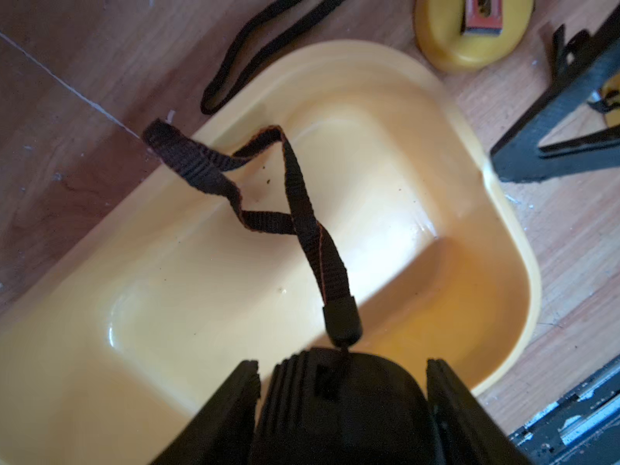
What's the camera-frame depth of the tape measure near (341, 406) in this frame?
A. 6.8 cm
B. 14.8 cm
A
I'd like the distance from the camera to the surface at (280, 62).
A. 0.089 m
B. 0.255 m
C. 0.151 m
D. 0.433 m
A
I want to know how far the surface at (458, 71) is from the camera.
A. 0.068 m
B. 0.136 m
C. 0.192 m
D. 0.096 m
B
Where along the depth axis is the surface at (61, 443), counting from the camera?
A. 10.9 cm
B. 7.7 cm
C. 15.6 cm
C
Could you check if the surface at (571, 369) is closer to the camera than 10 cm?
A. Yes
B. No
B
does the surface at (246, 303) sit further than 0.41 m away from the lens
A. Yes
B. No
B
